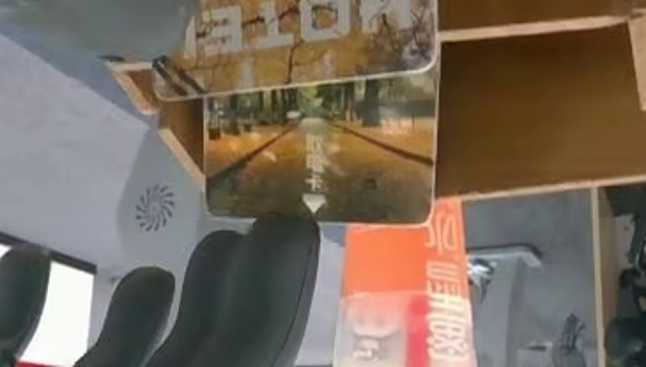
[INFO] the room key card seen at column 299, row 6 observed depth: 141 mm.
[INFO] sensor-to-spot at column 439, row 334 distance: 418 mm.
[INFO] the spot at column 485, row 84 camera depth: 178 mm.
[INFO] nearest pick (the spot at column 533, row 348, the spot at column 351, row 27): The spot at column 351, row 27.
[INFO] viewer distance to the spot at column 512, row 284: 3527 mm.
[INFO] the spot at column 574, row 121 z-depth: 170 mm.
[INFO] the spot at column 462, row 172 depth estimate: 175 mm.
